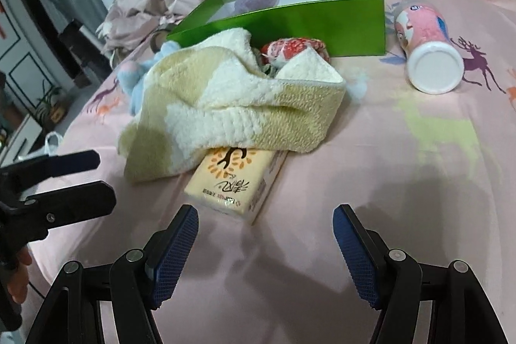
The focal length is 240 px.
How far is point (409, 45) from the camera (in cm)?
17.4
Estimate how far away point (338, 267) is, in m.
0.12
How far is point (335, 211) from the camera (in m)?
0.11
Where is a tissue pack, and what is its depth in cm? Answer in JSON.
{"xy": [236, 181], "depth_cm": 14.8}
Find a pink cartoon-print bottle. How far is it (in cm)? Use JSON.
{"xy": [429, 51], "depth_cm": 14.9}
